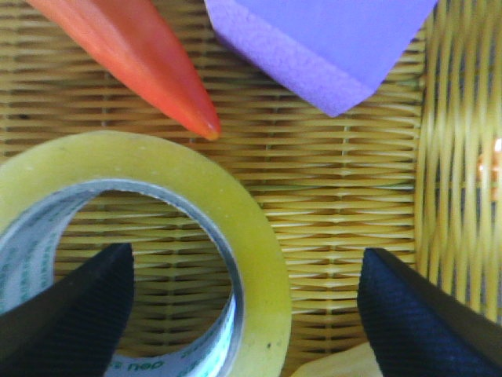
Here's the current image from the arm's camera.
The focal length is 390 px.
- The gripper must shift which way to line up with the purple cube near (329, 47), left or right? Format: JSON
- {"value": "right"}
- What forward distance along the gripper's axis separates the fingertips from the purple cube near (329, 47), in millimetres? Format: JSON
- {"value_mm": 19}
